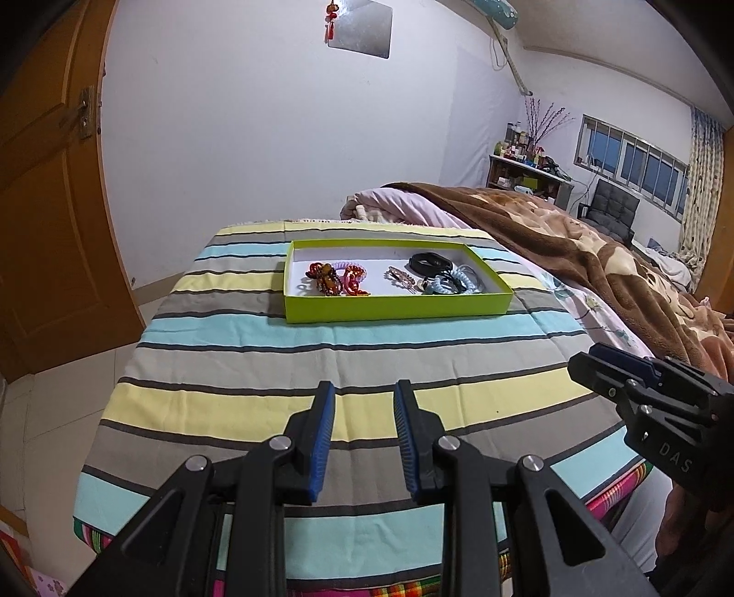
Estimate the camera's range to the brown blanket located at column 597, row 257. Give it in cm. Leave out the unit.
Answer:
60
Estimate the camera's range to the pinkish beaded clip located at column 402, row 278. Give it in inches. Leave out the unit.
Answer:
15
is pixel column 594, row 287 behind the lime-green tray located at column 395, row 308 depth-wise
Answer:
yes
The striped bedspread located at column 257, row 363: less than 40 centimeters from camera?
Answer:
yes
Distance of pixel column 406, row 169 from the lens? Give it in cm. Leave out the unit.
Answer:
165
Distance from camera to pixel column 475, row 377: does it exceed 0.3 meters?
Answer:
no
